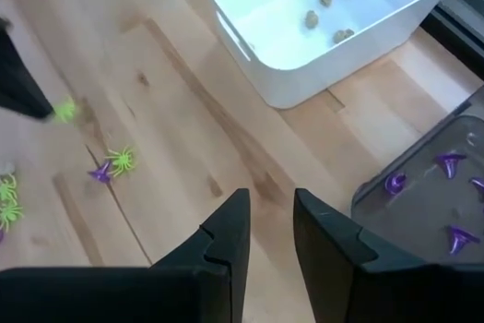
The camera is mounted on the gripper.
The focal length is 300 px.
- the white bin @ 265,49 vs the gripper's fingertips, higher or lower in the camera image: Higher.
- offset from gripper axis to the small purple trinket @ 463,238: 16.5cm to the right and 9.4cm down.
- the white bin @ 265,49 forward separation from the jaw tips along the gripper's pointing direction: 23.7cm.
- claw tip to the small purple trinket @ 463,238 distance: 21.8cm.
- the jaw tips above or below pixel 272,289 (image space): Above.
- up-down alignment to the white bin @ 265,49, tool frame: 4.9cm up.
